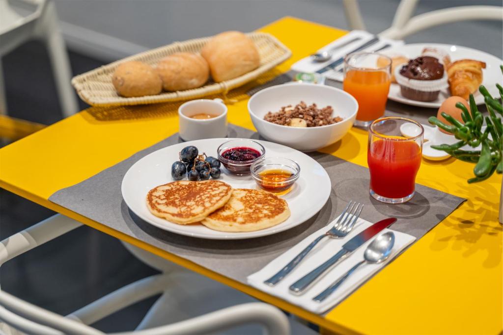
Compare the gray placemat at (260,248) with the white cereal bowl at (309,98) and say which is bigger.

The gray placemat

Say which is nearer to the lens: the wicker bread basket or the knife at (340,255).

The knife

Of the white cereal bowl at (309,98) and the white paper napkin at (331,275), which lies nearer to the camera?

The white paper napkin

